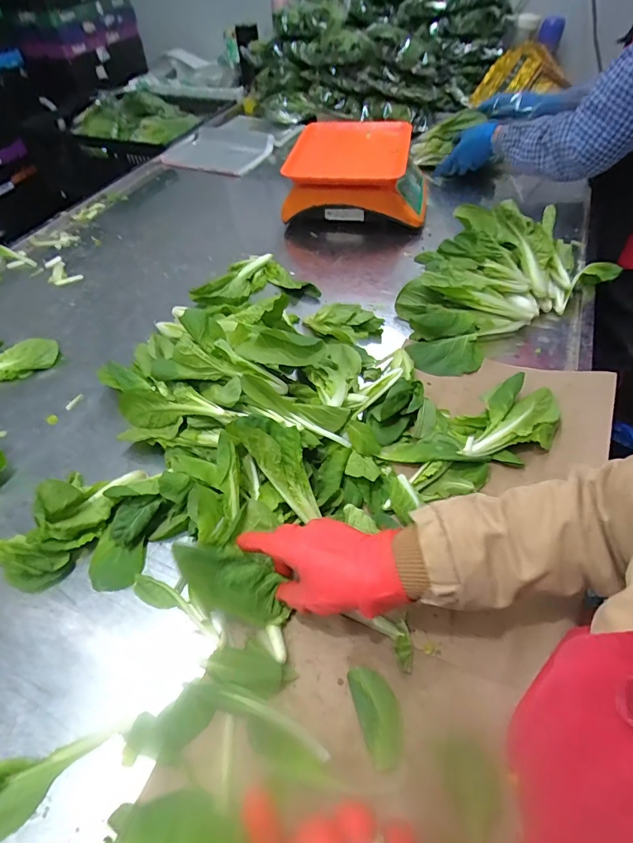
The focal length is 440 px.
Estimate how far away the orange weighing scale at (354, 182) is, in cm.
89.5
